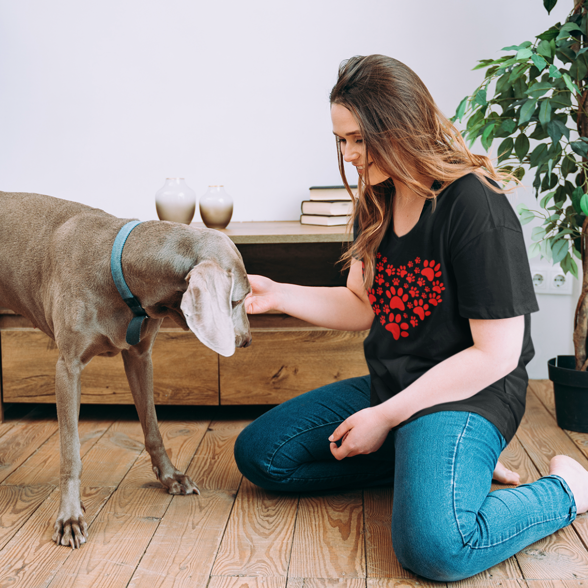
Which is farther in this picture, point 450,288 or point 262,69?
point 262,69

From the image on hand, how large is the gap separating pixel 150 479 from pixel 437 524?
2.73 feet

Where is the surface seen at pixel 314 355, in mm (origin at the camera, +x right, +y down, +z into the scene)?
(70, 206, 1995)

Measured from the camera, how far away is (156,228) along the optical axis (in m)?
1.27

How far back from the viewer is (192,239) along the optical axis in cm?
122

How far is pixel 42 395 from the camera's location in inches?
79.7

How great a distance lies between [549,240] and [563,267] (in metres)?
0.10

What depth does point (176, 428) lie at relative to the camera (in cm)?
201

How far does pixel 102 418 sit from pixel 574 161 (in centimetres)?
175

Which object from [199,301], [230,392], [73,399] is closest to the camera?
[199,301]

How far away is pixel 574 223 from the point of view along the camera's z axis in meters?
1.84

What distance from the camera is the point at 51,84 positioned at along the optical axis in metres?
2.30

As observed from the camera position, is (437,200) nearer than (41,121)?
Yes

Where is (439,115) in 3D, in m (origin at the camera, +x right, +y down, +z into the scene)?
(0.31, -0.37, 1.24)

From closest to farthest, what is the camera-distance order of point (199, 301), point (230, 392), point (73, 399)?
point (199, 301) < point (73, 399) < point (230, 392)

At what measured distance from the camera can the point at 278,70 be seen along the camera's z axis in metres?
2.27

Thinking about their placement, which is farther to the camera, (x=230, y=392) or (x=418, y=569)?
(x=230, y=392)

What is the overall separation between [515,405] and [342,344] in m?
0.77

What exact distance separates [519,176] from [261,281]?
3.28 ft

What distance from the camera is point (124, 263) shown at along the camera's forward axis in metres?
1.25

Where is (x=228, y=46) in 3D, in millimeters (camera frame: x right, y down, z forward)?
(-252, -944, 2260)

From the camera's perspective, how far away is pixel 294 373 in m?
2.01

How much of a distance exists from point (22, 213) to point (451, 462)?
45.2 inches
